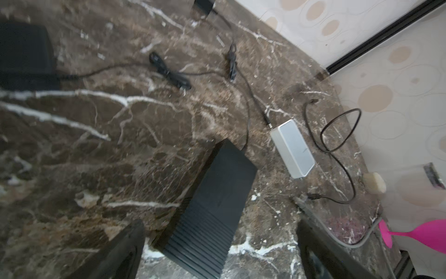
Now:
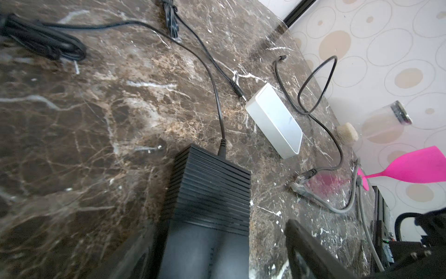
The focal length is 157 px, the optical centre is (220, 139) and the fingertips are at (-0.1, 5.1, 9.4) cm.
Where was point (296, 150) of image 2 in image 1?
[303, 173]
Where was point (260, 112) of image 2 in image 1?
[280, 138]
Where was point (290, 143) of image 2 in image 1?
[300, 167]
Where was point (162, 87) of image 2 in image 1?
[219, 108]
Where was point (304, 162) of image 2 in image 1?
[313, 189]
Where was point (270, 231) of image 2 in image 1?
[268, 219]
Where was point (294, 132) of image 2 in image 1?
[305, 160]
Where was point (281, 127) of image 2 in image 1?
[295, 153]
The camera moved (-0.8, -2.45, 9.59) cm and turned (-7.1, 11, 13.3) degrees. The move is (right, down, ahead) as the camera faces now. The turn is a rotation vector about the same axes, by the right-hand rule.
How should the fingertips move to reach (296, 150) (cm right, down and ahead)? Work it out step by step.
Same point in image 1: (303, 173)
Lens distortion: small
With the camera's turn undone = (303, 173) rotated by (7.1, -11, -13.3) degrees = (270, 137)
Disparity in x = 270 - 296 = -26 px
Pixels from centre = 270 - 220 = 50 px
Depth = (focal length * move right - pixels from centre * move ahead) / disparity = (157 * (-0.8) - 50 * 9.59) / (-26) = (-125.6 - 479.5) / (-26) = -605.1 / (-26) = 23.3 cm
Right of the camera = (x - centre x) * depth / focal length = (296 - 220) * 23.3 / 157 = 11.3 cm
Down from the camera = (y - centre y) * depth / focal length = (150 - 139) * 23.3 / 157 = 1.6 cm
From the fingertips = (right, down, depth) - fingertips = (11.3, 1.6, 23.3) - (-0.1, 5.1, 9.4) = (11.4, -3.5, 13.9) cm
Would the fingertips close on that exact spot? no
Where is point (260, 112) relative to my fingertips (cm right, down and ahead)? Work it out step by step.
Same point in image 1: (280, 138)
Lens distortion: small
With the camera's turn undone = (280, 138) rotated by (7.1, -11, -13.3) degrees = (244, 109)
Disparity in x = 244 - 260 = -16 px
Pixels from centre = 244 - 220 = 24 px
Depth = (focal length * move right - pixels from centre * move ahead) / disparity = (157 * (-0.8) - 24 * 9.59) / (-16) = (-125.6 - 230.16) / (-16) = -355.76 / (-16) = 22.2 cm
Right of the camera ≈ 5.7 cm
Down from the camera ≈ -3.5 cm
From the fingertips = (right, down, depth) - fingertips = (5.7, -3.5, 22.2) - (-0.1, 5.1, 9.4) = (5.8, -8.6, 12.8) cm
Would the fingertips close on that exact spot? no
